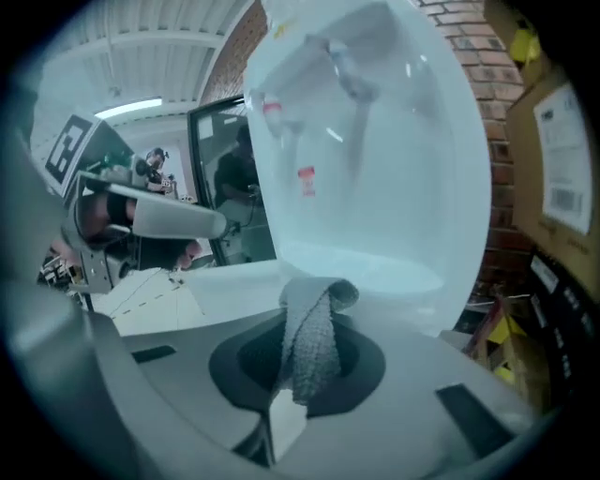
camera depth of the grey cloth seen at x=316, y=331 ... 7.7 cm.
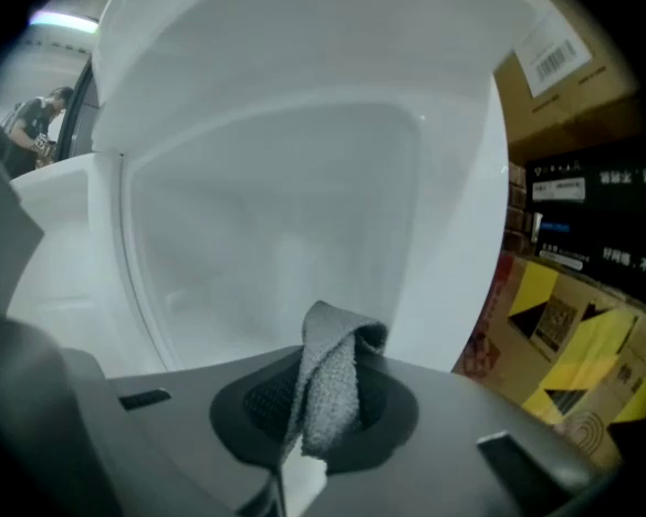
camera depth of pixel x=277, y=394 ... 6.7 cm.
